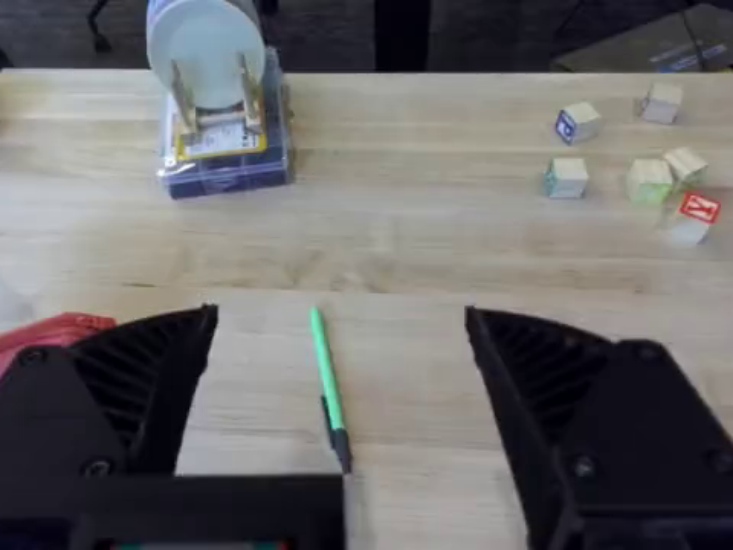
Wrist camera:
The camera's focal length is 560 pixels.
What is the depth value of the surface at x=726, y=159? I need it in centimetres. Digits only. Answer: 59.8
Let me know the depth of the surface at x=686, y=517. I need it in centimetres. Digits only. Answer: 9.8
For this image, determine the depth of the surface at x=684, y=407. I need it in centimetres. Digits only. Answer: 12.1
